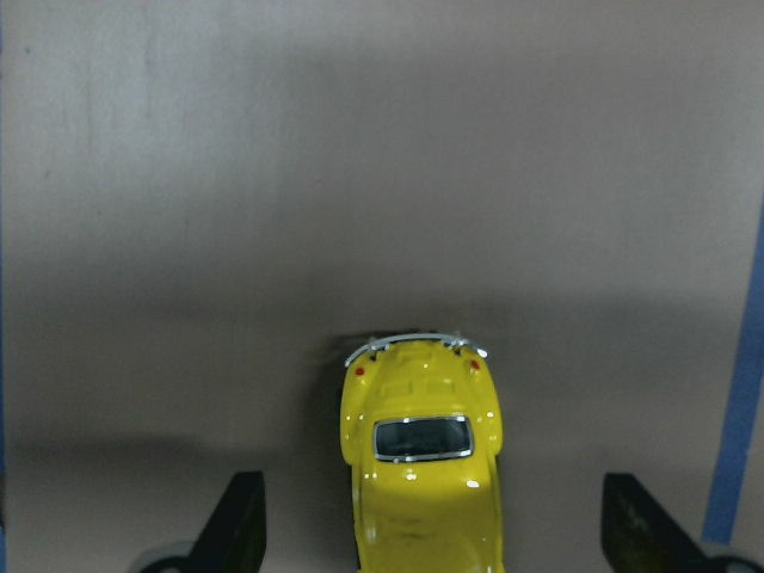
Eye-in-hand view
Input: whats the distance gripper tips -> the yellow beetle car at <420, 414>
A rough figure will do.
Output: 0.03m
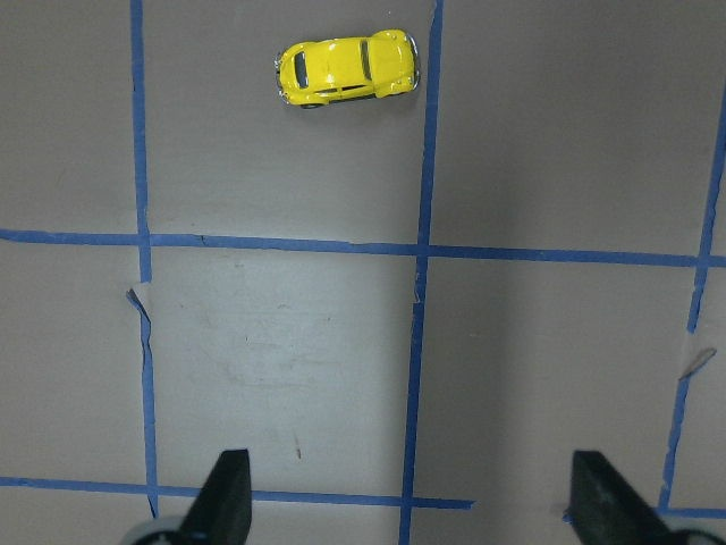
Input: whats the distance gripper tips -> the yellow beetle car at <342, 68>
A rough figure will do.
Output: 0.32m
